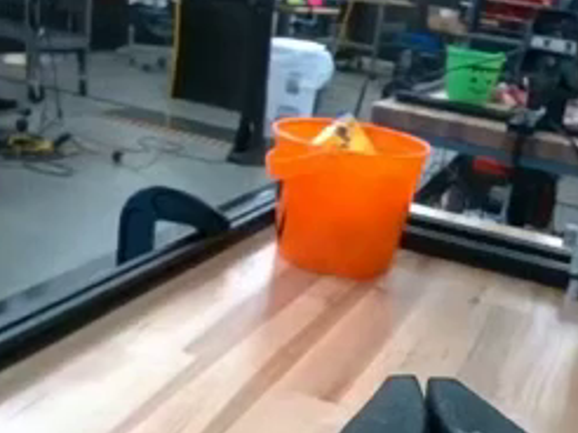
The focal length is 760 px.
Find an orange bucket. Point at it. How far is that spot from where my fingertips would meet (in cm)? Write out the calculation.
Where the fingertips would meet: pixel (430, 417), depth ≈ 11.0 cm
Orange bucket: pixel (346, 191), depth ≈ 64.8 cm
Forward = object depth - fingertip depth = 64.8 - 11.0 = 53.8 cm
Right of the fingertips ≈ -2.1 cm
Down from the fingertips ≈ -9.7 cm
Distance = √(forward² + right² + down²) = √(53.8² + (-2.1)² + (-9.7)²) = 54.7 cm
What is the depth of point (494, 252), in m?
0.763
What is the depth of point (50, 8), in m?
4.827
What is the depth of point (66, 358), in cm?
47.3
